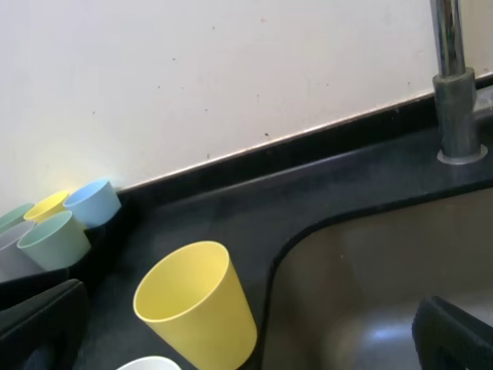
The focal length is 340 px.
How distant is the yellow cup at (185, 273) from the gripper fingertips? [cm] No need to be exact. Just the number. 19
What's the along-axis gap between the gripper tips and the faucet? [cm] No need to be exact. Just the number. 26
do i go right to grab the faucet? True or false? True
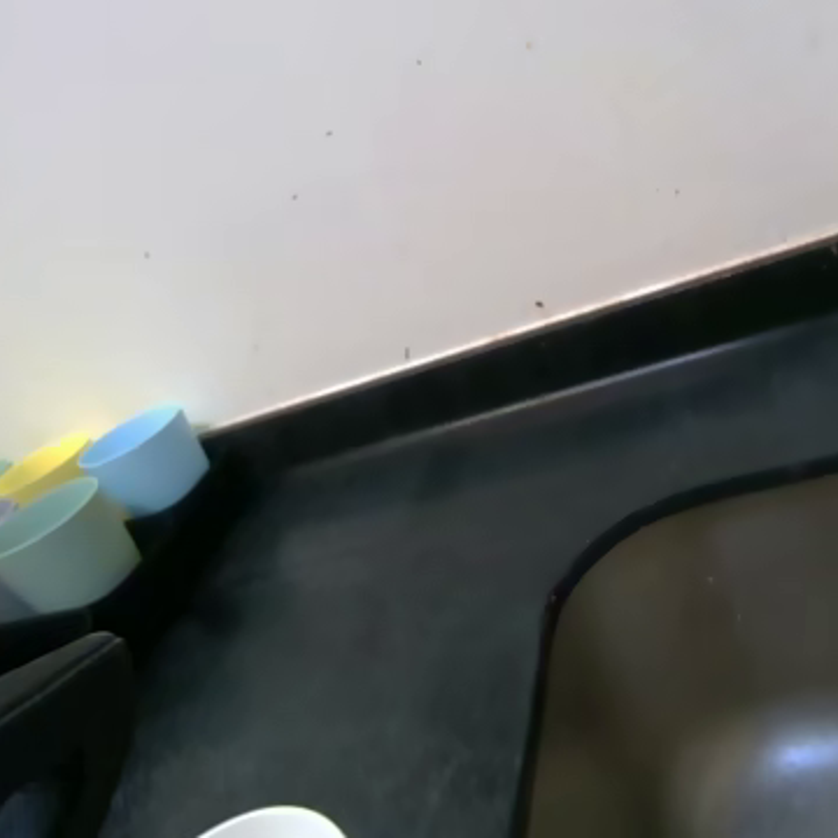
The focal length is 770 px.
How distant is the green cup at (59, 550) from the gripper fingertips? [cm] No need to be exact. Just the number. 41
